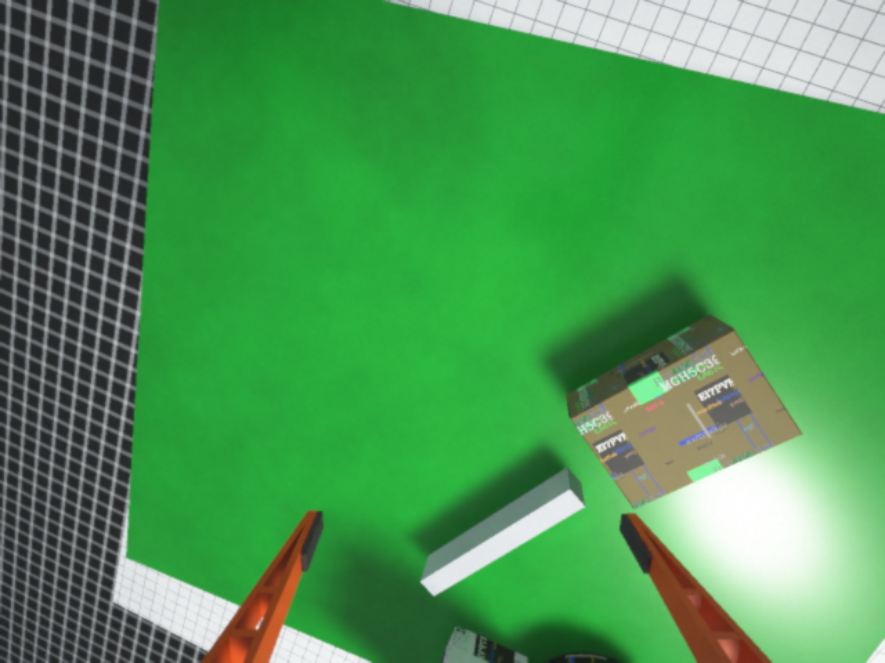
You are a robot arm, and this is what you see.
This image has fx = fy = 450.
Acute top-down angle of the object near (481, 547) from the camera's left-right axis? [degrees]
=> 42°
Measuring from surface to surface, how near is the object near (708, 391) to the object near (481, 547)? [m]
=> 0.022 meters
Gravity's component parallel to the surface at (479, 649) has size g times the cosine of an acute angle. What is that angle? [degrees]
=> 0°
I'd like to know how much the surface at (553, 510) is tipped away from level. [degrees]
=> 1°
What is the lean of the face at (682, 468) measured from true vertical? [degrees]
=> 90°
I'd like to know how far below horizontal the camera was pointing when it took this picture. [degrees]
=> 71°
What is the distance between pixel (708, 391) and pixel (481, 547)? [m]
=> 0.146 meters
